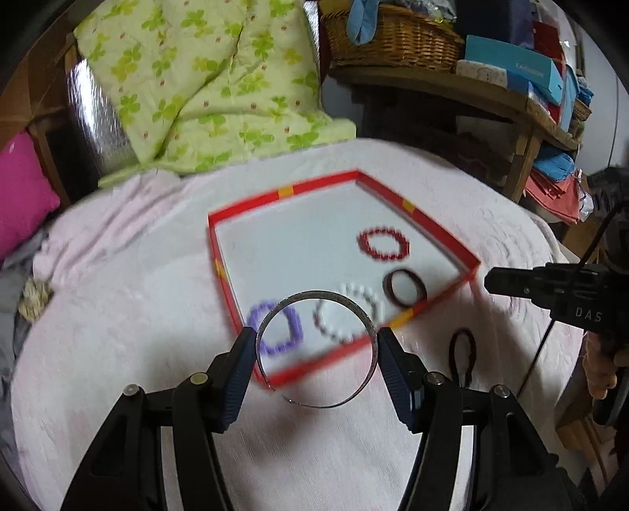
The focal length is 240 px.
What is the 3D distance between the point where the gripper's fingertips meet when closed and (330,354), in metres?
0.055

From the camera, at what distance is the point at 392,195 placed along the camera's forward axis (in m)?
0.342

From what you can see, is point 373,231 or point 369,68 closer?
point 373,231

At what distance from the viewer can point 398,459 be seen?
0.449 ft

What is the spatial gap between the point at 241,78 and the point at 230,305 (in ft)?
2.719

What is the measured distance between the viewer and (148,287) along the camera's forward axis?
274 millimetres

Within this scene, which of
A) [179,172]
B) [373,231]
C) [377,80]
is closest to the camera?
[373,231]

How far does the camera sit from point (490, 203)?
386 mm

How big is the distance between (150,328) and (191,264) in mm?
105

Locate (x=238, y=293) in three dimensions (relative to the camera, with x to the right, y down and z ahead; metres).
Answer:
(-0.082, 0.026, 0.253)

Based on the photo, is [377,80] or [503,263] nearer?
[503,263]

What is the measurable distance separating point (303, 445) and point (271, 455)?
0.027 m

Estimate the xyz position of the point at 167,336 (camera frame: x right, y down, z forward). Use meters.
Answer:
(-0.163, 0.074, 0.226)

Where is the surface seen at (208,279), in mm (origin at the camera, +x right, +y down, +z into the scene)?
(-132, 12, 280)

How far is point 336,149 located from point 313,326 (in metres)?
0.532

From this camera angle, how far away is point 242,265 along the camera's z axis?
28.2 centimetres

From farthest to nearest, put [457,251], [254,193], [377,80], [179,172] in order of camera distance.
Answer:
[377,80] > [179,172] > [254,193] > [457,251]

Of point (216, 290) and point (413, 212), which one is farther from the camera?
point (413, 212)

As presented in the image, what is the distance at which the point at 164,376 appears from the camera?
0.630 feet

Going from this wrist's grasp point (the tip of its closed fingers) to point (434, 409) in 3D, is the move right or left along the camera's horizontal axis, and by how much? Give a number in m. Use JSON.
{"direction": "right", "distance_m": 0.036}

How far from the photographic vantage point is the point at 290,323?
0.733 ft

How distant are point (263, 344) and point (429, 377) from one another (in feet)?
0.542

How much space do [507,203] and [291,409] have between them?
567mm

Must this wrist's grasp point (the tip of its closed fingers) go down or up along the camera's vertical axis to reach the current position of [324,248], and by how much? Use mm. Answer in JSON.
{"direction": "up", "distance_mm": 61}

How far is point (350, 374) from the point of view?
0.627 ft

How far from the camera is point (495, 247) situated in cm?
29.3

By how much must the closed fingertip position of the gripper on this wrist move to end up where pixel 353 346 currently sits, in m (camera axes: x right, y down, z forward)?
(0.031, 0.026, 0.052)
